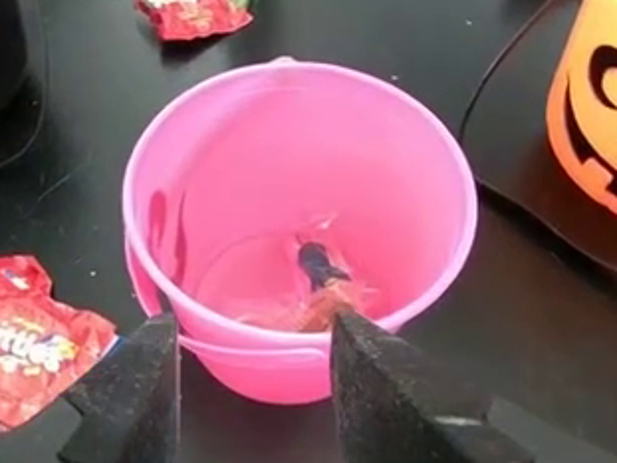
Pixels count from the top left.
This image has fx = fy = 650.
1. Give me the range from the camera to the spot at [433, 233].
approximately 29.9 cm
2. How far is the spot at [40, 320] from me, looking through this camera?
approximately 31.9 cm
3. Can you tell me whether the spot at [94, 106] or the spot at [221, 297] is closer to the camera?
the spot at [221, 297]
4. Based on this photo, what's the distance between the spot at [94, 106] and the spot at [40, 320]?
approximately 18.8 cm
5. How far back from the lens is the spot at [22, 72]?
approximately 42.8 cm
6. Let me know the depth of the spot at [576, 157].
approximately 40.4 cm
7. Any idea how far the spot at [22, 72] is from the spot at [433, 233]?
approximately 30.7 cm
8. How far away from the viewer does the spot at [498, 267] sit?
approximately 39.6 cm
